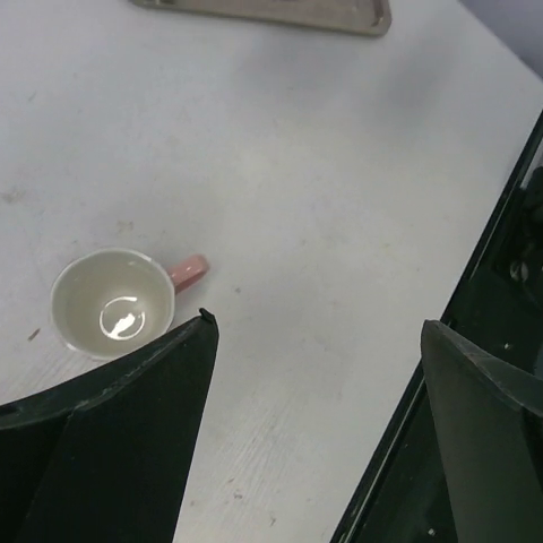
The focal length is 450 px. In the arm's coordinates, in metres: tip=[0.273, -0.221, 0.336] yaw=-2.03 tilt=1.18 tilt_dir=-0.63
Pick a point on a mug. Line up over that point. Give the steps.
Mug: pixel (113, 296)
Going straight down, the gripper lands at: (206, 370)
Gap right in the image ≈ -0.089 m
Gap up in the image ≈ 0.060 m
Image right, in the arm's axes = (cos(yaw), sin(yaw)) = (cos(-2.03), sin(-2.03)) = (-0.443, -0.896)
Image up, in the arm's axes = (-sin(yaw), cos(yaw)) = (0.896, -0.443)
Move = gap right × image right + gap up × image up = -0.089 × (-0.443, -0.896) + 0.060 × (0.896, -0.443) = (0.093, 0.053) m
Target = tip + move = (0.273, -0.221) + (0.093, 0.053) = (0.366, -0.168) m
Length of the move = √(0.093² + 0.053²) = 0.107 m
Lined up already (within 0.02 m)? 0.107 ≥ 0.02, so no
